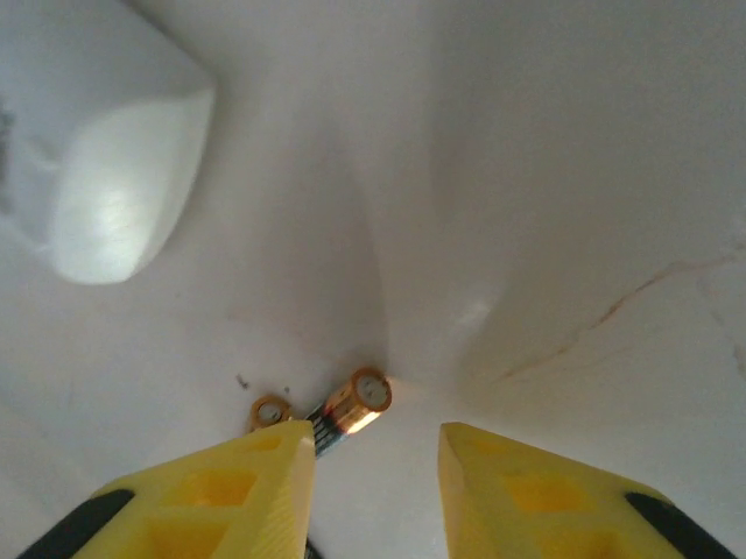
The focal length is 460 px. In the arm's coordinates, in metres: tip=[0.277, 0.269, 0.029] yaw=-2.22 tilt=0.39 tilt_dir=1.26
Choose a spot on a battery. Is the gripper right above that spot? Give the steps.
Battery: at (361, 401)
Going straight down, the gripper lands at: (396, 402)
Gap right in the image ≈ -0.005 m
Gap up in the image ≈ 0.006 m
Image right, in the arm's axes = (cos(yaw), sin(yaw)) = (cos(-2.22), sin(-2.22)) = (-0.605, -0.797)
Image up, in the arm's axes = (-sin(yaw), cos(yaw)) = (0.797, -0.605)
Move = gap right × image right + gap up × image up = -0.005 × (-0.605, -0.797) + 0.006 × (0.797, -0.605) = (0.008, 0.000) m
Goal = tip + move = (0.277, 0.269) + (0.008, 0.000) = (0.285, 0.269) m
Distance to move = √(0.008² + 0.000²) = 0.008 m
Lined up (within 0.02 m)? 0.008 < 0.02, so yes
